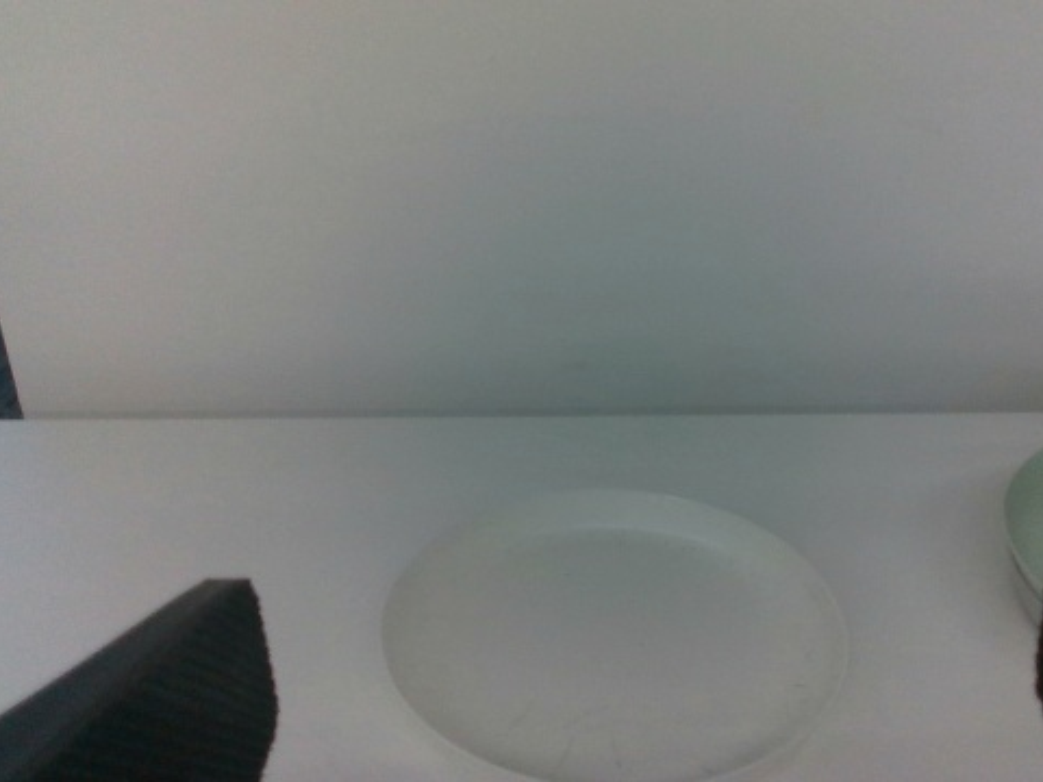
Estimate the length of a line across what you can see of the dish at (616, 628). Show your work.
Actual size ≈ 18.5 cm
Edge pixels: (383, 636), (844, 636)
Apparent size = 844 - 383 = 461 px
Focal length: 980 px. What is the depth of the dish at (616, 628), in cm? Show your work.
Distance from the camera = focal length * actual size / apparent size = 980 * 18.5 / 461 = 39.3 cm
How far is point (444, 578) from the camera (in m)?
0.434
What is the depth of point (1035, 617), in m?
0.428
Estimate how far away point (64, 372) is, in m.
0.615
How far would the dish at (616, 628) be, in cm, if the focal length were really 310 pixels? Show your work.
Distance from the camera = focal length * actual size / apparent size = 310 * 18.5 / 461 = 12.4 cm
